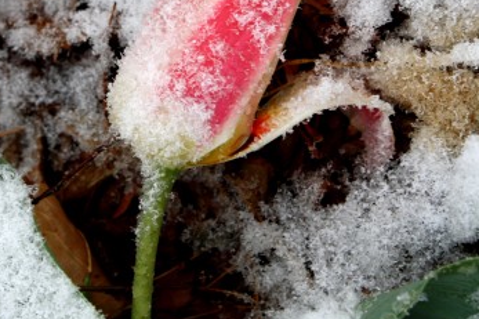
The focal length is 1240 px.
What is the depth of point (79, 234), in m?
0.334
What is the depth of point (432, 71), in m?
0.305
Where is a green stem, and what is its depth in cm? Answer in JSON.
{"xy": [145, 268], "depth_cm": 28.9}
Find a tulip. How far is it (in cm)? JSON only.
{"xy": [216, 87], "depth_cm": 27.3}
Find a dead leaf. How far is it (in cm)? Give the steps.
Location: (75, 254)
Edge pixels: (42, 189), (115, 316)
Apparent span = √((115 − 42)² + (316 − 189)²) = 146 px
True span ≈ 3.9 cm
Depth = focal length × true span / apparent span = 1240 × 3.9 / 146 = 33.1 cm
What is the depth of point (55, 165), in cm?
34.5
